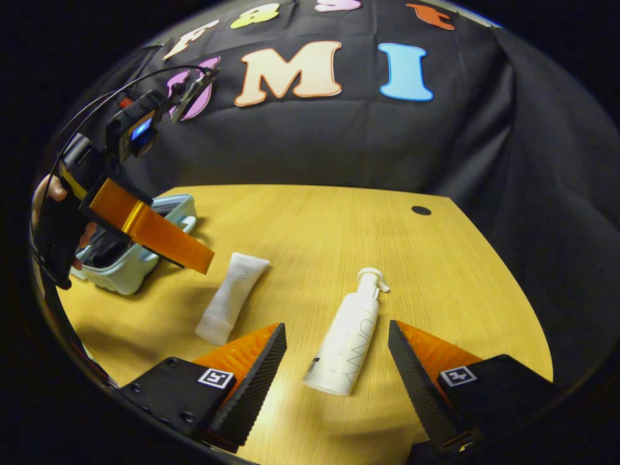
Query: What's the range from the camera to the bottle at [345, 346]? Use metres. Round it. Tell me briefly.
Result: 0.15m or so.
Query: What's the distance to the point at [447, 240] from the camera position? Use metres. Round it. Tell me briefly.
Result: About 0.38m from the camera.
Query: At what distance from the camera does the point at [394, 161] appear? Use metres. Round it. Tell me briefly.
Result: Roughly 0.63m from the viewpoint.
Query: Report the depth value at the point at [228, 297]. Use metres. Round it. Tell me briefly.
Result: Roughly 0.23m from the viewpoint.
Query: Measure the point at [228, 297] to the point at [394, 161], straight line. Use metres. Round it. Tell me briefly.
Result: 0.67m
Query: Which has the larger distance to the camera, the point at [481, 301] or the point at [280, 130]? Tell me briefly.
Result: The point at [280, 130].
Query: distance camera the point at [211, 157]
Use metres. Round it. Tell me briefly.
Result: Roughly 0.73m.
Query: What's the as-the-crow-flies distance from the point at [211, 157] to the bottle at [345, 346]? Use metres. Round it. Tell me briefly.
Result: Close to 0.86m.
